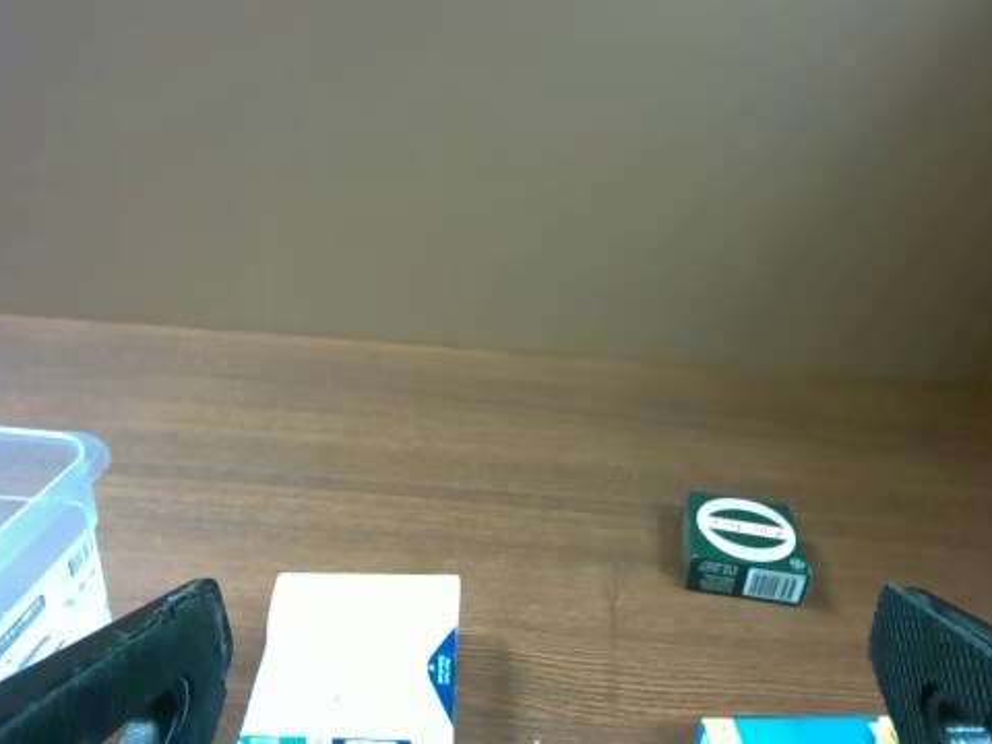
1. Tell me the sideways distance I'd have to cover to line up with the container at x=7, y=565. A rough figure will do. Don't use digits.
Eighteen centimetres to the left.
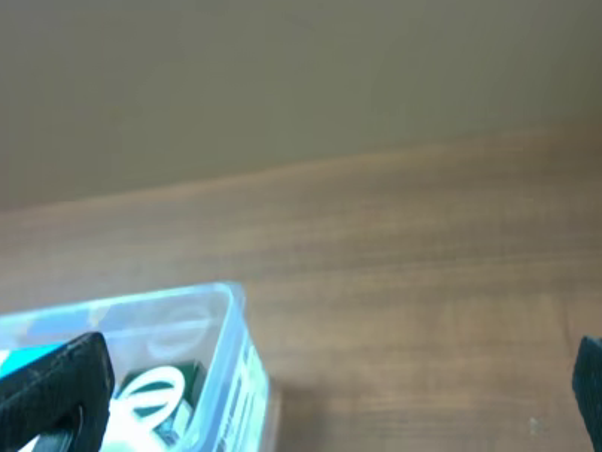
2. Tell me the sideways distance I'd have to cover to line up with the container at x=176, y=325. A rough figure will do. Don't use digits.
Fourteen centimetres to the left.
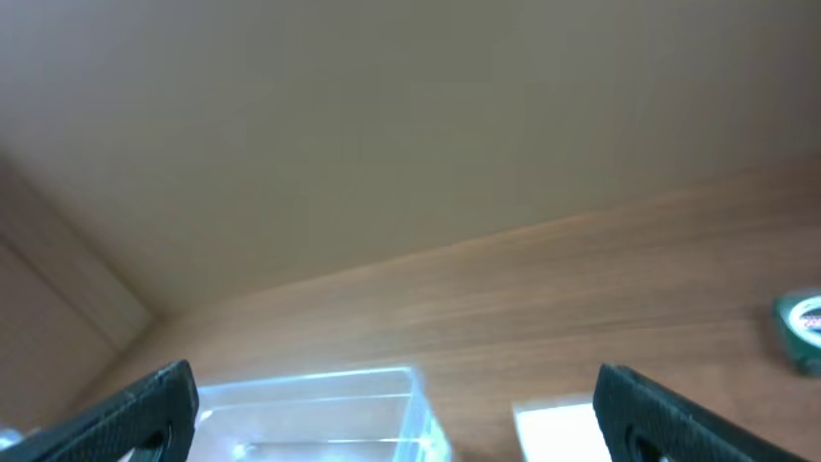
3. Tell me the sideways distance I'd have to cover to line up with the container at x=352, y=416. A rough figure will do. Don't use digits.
Six centimetres to the left.
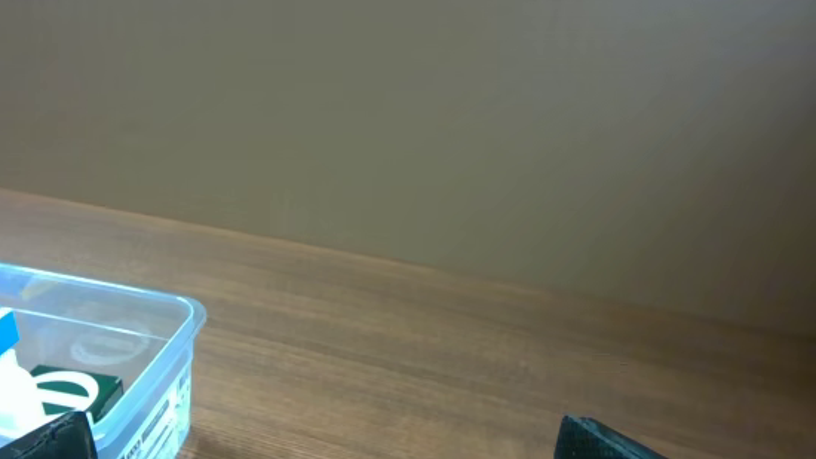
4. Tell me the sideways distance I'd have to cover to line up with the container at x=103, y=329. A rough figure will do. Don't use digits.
Seventeen centimetres to the left.
